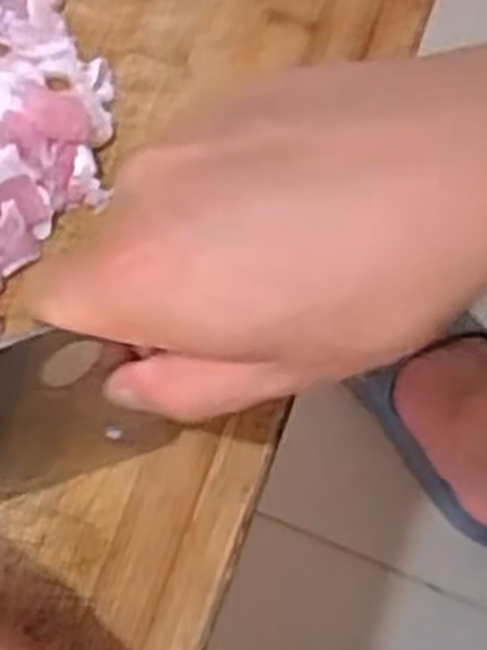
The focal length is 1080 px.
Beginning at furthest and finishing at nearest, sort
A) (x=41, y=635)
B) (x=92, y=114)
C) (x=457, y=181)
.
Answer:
1. (x=92, y=114)
2. (x=41, y=635)
3. (x=457, y=181)

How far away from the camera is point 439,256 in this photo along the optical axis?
0.260 metres

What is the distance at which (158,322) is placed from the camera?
26.9cm

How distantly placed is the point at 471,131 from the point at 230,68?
0.625 feet

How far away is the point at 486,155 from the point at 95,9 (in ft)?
0.770

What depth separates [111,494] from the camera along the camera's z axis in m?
0.365

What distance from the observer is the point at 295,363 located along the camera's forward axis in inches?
10.79

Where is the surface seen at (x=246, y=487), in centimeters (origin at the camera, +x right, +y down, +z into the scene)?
(0.1, 5.6, 36.9)

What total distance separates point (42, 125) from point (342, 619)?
0.545 metres

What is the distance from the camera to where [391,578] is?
2.763 ft

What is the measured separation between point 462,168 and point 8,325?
0.191 m

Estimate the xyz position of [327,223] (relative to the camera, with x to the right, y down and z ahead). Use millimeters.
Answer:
(19, -24, 259)

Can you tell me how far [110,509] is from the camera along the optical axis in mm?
363

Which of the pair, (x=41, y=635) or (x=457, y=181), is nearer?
(x=457, y=181)

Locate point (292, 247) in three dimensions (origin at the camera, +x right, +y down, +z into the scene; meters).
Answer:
(0.011, -0.018, 0.260)

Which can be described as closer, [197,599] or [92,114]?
[197,599]

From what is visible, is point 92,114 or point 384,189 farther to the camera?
point 92,114

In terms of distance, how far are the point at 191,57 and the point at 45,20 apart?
6.0 cm

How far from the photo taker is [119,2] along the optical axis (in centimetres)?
44.7

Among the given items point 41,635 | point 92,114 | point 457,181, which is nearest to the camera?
point 457,181

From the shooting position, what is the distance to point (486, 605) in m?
0.839

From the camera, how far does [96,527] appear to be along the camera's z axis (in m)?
0.359

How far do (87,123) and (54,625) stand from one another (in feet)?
0.603
